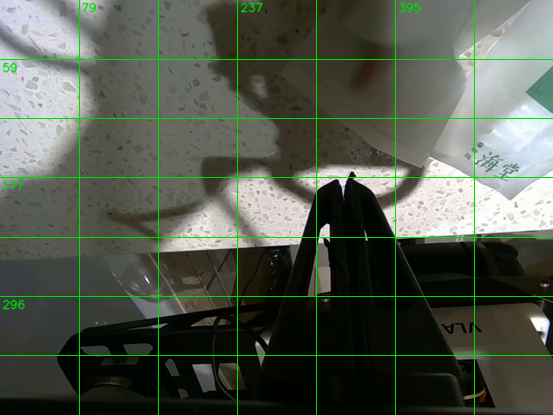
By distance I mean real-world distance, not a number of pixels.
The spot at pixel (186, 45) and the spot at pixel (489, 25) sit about 11.6 cm from each other.
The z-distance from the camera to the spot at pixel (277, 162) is 18.7 cm.
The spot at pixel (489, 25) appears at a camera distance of 13.0 cm.
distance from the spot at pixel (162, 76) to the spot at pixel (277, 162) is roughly 6.3 cm
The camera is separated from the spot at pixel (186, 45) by 15.4 cm.
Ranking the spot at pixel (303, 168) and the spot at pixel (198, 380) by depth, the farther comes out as the spot at pixel (198, 380).
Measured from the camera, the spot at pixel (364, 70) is 14.5 cm away.
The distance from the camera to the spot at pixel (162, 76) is 16.4 cm.
